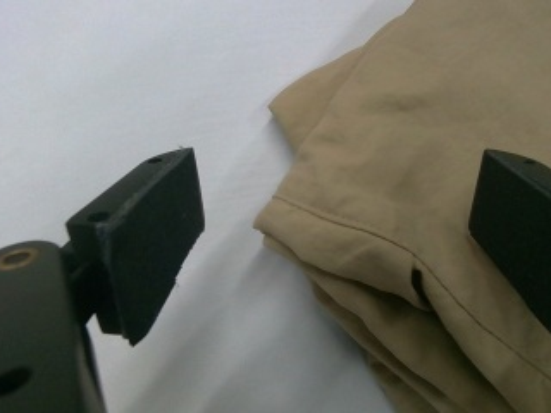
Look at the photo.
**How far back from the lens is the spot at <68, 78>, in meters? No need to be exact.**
0.16 meters

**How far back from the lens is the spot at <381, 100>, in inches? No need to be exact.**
5 inches

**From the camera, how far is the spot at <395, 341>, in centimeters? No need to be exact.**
10 centimeters

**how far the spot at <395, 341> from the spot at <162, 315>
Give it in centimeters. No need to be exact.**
8 centimeters

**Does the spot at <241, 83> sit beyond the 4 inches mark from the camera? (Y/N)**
Y

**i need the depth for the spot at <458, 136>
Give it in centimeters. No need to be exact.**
12 centimeters

